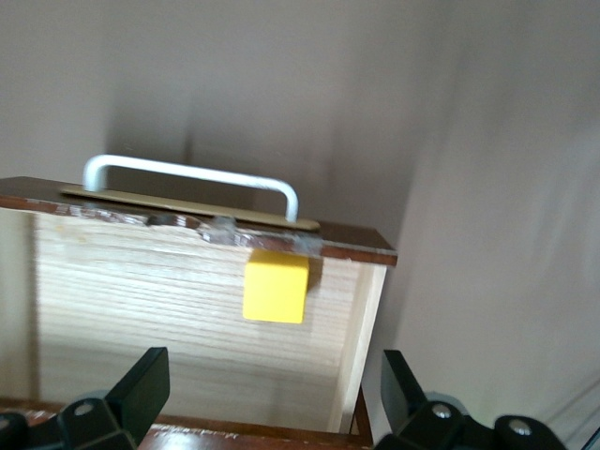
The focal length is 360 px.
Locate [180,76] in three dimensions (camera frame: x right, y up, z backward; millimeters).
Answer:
(-133, 164, -393)

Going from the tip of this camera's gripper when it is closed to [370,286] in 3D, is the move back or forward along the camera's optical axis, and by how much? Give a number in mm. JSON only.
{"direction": "forward", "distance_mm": 122}

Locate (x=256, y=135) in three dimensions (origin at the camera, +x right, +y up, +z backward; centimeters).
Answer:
(-5.2, 10.3, -41.2)

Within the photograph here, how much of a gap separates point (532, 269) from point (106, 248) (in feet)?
1.612

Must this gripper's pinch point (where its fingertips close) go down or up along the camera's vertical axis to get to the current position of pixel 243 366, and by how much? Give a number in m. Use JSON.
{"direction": "down", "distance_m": 0.081}

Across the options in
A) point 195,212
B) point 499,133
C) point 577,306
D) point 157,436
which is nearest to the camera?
point 195,212

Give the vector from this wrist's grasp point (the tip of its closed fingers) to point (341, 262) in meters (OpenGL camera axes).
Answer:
(0.046, 0.027, -0.166)

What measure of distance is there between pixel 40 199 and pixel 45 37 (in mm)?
238

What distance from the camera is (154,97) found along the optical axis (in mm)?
400

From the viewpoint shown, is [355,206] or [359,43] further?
[355,206]

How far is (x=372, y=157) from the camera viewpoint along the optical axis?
0.419m

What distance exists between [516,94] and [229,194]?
1.122 ft

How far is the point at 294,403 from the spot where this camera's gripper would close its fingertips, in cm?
24.9

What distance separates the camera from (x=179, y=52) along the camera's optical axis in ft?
1.268

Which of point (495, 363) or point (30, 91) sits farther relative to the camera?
point (495, 363)

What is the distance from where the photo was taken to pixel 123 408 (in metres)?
0.113

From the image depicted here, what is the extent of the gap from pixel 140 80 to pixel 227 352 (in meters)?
0.306

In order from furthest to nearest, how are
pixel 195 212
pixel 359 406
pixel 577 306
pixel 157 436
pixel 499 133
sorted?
pixel 577 306 → pixel 499 133 → pixel 359 406 → pixel 157 436 → pixel 195 212

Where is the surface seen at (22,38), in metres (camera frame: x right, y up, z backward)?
(-0.298, 0.200, -0.384)

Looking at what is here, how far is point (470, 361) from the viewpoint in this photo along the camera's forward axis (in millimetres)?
501

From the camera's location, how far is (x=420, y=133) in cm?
41.0

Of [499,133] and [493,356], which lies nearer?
[499,133]

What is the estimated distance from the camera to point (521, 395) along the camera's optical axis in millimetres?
518

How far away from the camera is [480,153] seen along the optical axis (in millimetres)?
416

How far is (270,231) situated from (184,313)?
5.86 inches

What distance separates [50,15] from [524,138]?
1.746ft

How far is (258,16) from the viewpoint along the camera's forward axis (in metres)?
0.375
